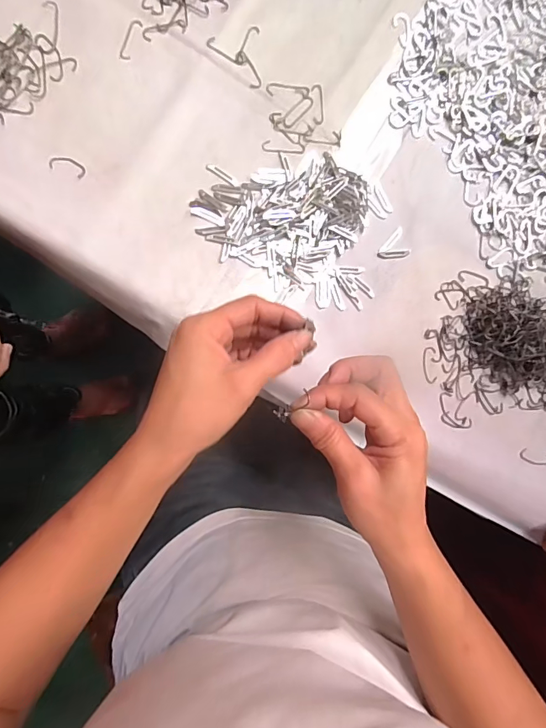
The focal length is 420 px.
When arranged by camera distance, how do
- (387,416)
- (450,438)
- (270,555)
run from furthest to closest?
1. (450,438)
2. (270,555)
3. (387,416)

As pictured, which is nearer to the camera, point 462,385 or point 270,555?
point 270,555

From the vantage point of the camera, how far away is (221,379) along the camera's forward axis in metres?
0.24

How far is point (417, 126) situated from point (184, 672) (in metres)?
0.51

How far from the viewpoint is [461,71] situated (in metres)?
0.46

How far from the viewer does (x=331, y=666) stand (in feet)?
0.79

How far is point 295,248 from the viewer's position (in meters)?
0.42

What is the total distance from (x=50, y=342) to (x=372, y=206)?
83.8 centimetres

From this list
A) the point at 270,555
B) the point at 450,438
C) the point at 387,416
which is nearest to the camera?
the point at 387,416

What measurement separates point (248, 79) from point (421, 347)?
1.064 feet

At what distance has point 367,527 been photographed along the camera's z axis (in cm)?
24.9

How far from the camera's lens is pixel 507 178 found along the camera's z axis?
45.6 cm

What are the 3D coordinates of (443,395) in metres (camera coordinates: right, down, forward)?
(0.177, 0.033, 0.438)

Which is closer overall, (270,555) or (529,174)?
(270,555)

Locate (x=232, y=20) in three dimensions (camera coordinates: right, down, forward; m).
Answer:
(-0.041, -0.350, 0.430)

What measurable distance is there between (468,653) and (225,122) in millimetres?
483

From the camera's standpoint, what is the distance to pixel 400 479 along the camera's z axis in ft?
0.80

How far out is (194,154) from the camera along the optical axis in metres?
0.42

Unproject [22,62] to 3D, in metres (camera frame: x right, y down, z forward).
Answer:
(-0.236, -0.284, 0.399)

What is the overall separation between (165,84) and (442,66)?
29.3 centimetres

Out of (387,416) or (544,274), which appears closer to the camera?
(387,416)

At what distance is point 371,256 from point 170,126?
237 mm

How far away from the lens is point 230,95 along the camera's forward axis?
425 mm
